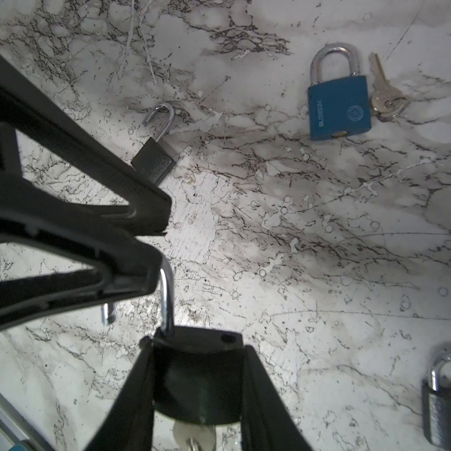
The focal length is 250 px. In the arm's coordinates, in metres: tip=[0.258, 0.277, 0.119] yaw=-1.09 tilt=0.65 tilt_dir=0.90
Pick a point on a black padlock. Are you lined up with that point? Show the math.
Black padlock: at (195, 382)
Where the gripper would land if lowered vertically: (199, 360)
Error right in the image ≈ 0.002 m
Error up in the image ≈ -0.002 m
Image right, in the arm's axes = (cos(yaw), sin(yaw)) = (cos(-1.09), sin(-1.09)) = (0.462, -0.887)
Image up, in the arm's axes = (-sin(yaw), cos(yaw)) = (0.887, 0.462)
Move = error right × image right + error up × image up = 0.002 × (0.462, -0.887) + (-0.002) × (0.887, 0.462) = (-0.001, -0.003) m
Target = tip + move = (0.258, 0.277) + (-0.001, -0.003) = (0.257, 0.274) m
Length of the move = √((-0.001)² + (-0.003)²) = 0.003 m
Lined up (within 0.02 m)? 0.003 < 0.02, so yes
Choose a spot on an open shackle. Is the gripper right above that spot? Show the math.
Open shackle: at (168, 296)
Where the gripper would land if lowered vertically: (199, 360)
Error right in the image ≈ -0.009 m
Error up in the image ≈ 0.023 m
Image right, in the arm's axes = (cos(yaw), sin(yaw)) = (cos(-1.09), sin(-1.09)) = (0.462, -0.887)
Image up, in the arm's axes = (-sin(yaw), cos(yaw)) = (0.887, 0.462)
Move = error right × image right + error up × image up = -0.009 × (0.462, -0.887) + 0.023 × (0.887, 0.462) = (0.016, 0.019) m
Target = tip + move = (0.258, 0.277) + (0.016, 0.019) = (0.274, 0.296) m
Length of the move = √(0.016² + 0.019²) = 0.025 m
Lined up (within 0.02 m)? 0.025 ≥ 0.02, so no
